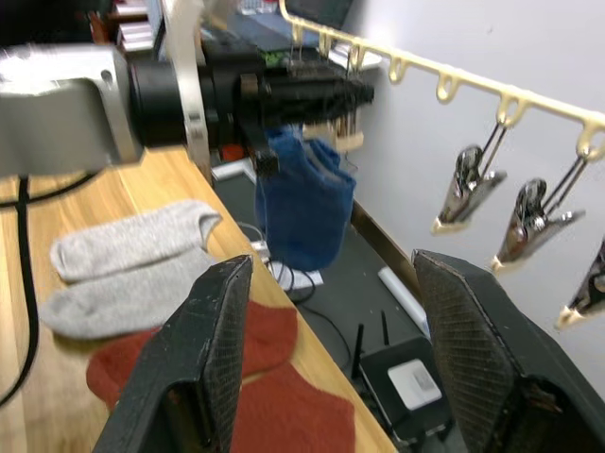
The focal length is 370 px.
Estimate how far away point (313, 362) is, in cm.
33.4
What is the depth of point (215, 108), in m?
0.193
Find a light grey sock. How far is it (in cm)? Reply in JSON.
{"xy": [142, 240], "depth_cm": 40.8}
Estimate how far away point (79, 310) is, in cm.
33.1
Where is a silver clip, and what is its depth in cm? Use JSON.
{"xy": [532, 226], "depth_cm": 14.8}
